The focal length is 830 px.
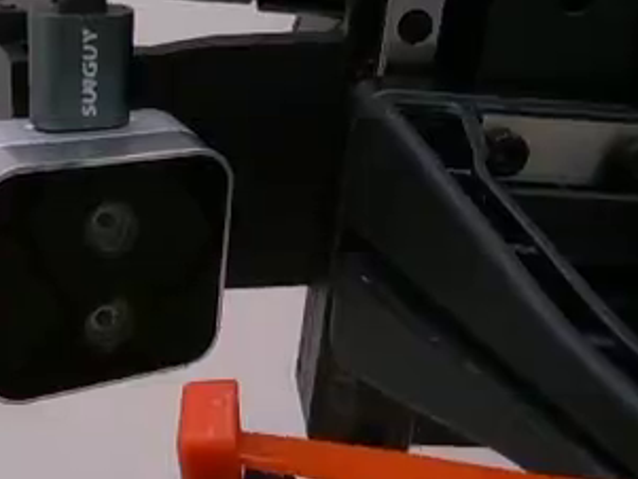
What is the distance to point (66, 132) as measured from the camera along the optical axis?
0.128 metres

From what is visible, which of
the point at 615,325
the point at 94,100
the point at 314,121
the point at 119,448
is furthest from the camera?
the point at 119,448

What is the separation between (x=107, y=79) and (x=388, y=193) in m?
0.048

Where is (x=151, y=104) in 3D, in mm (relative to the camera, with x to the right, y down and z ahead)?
(-29, -23, 140)

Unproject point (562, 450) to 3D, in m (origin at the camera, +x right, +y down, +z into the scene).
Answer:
(0.028, 0.024, 0.100)

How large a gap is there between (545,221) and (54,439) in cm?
70.0

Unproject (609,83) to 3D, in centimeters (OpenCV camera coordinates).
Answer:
(4.9, -2.7, 14.6)

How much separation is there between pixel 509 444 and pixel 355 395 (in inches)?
1.98

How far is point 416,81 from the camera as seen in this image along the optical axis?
5.67 inches

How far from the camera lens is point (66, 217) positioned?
12.6 centimetres

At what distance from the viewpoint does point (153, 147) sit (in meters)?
0.131

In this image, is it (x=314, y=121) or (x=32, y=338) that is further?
(x=314, y=121)

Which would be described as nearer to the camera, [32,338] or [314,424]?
[32,338]

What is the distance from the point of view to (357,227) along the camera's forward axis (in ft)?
0.443

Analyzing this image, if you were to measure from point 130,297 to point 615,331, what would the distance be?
7.6cm

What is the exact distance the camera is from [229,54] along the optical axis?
141 millimetres

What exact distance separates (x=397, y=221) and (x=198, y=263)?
37mm

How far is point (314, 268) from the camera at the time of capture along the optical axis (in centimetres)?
16.2

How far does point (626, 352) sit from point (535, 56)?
6.3cm

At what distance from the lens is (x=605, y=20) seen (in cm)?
14.2

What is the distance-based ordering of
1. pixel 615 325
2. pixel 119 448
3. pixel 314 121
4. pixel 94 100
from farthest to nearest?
pixel 119 448, pixel 314 121, pixel 94 100, pixel 615 325

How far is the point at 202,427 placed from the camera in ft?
0.249

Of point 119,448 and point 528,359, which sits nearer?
point 528,359
